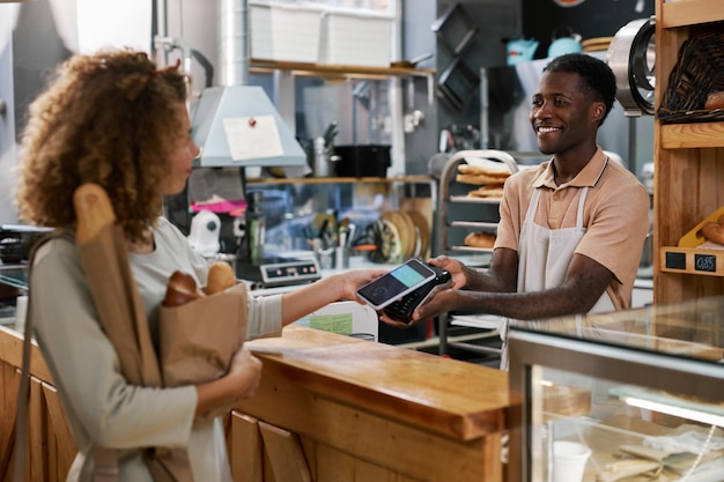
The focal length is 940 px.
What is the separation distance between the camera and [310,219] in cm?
623

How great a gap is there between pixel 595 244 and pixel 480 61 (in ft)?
14.7

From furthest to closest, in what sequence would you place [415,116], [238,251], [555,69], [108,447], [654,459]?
[415,116], [238,251], [555,69], [654,459], [108,447]

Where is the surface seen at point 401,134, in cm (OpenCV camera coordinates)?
(28, -76, 672)

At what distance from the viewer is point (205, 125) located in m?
5.11

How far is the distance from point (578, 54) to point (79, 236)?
1.77 meters

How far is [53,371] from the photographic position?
1.50m

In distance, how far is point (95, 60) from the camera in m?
1.55

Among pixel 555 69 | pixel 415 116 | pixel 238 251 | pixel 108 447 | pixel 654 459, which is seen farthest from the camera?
pixel 415 116

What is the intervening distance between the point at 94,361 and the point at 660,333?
3.07 feet

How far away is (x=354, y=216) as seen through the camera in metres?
6.42

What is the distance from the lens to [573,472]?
1.65m

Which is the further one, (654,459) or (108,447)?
(654,459)

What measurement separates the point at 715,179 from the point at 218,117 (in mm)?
2801

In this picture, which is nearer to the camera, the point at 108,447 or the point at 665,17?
the point at 108,447

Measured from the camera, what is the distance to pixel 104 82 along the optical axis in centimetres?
152

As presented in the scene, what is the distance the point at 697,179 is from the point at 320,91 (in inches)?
141

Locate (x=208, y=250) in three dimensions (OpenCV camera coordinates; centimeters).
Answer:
(-83, 5, 509)

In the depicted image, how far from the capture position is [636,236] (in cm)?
251

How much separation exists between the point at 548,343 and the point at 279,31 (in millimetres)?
4552

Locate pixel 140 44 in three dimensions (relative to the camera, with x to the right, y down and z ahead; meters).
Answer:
(-1.27, -1.13, 5.41)

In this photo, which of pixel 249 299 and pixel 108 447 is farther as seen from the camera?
pixel 249 299

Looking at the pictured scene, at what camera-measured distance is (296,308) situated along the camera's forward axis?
6.85ft
